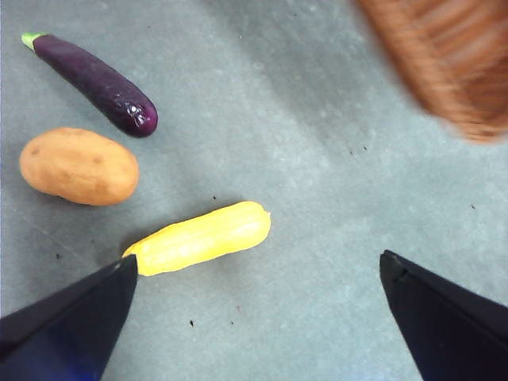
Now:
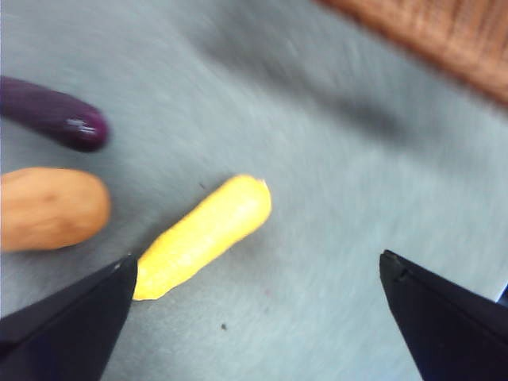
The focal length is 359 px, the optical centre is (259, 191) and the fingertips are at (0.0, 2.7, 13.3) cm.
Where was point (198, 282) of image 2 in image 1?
[183, 276]
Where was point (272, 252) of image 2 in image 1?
[254, 274]
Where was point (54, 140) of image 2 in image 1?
[107, 116]
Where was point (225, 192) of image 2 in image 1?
[235, 209]
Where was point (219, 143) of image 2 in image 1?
[240, 168]
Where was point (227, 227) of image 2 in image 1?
[227, 238]
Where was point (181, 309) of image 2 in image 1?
[161, 294]
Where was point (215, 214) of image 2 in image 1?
[221, 224]
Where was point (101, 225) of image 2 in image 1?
[124, 199]
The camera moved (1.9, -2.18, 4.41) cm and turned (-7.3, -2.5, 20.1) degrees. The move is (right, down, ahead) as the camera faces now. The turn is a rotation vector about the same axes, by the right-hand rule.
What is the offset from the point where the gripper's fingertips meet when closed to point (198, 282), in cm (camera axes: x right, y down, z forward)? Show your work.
In image 1: (183, 276)
Lens distortion: small
Corrected for the turn = (183, 276) rotated by (7.3, 2.5, -20.1) degrees = (226, 247)
Disparity in y = 247 − 282 = -35 px
Pixels from centre = 247 − 191 = 56 px
Depth = (focal length × move down − pixels from centre × move ahead) ÷ disparity = (359 × (-2.18) − 56 × 4.41) ÷ (-35) = (-782.62 − 246.96) ÷ (-35) = -1029.58 ÷ (-35) = 29.4 cm
Right of the camera = (x − centre x) × depth ÷ focal length = (198 − 259) × 29.4 ÷ 359 = -5.0 cm
Down from the camera = (y − centre y) × depth ÷ focal length = (282 − 191) × 29.4 ÷ 359 = 7.5 cm
From the fingertips = (right, down, depth) − fingertips = (-5.0, 7.5, 29.4) − (0.0, 2.7, 13.3) = (-5.0, 4.8, 16.1) cm
Between the fingers? no
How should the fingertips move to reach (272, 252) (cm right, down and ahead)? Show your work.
In image 1: (254, 274)
Lens distortion: small
Corrected for the turn = (254, 274) rotated by (7.3, 2.5, -20.1) degrees = (290, 222)
Disparity in y = 222 − 252 = -30 px
Pixels from centre = 222 − 191 = 31 px
Depth = (focal length × move down − pixels from centre × move ahead) ÷ disparity = (359 × (-2.18) − 31 × 4.41) ÷ (-30) = (-782.62 − 136.71) ÷ (-30) = -919.33 ÷ (-30) = 30.6 cm
Right of the camera = (x − centre x) × depth ÷ focal length = (272 − 259) × 30.6 ÷ 359 = 1.1 cm
Down from the camera = (y − centre y) × depth ÷ focal length = (252 − 191) × 30.6 ÷ 359 = 5.2 cm
From the fingertips = (right, down, depth) − fingertips = (1.1, 5.2, 30.6) − (0.0, 2.7, 13.3) = (1.1, 2.5, 17.3) cm
Between the fingers? no
